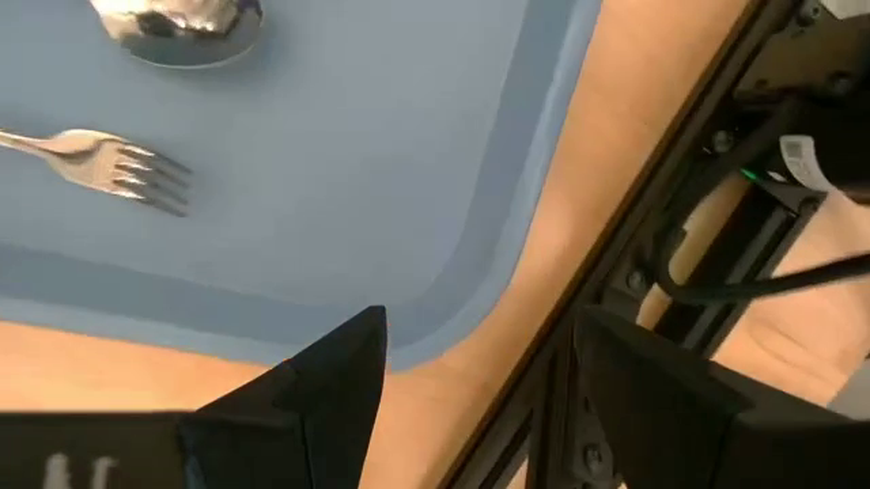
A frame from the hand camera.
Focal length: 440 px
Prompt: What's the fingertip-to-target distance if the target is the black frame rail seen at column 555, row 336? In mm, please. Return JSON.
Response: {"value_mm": 101}

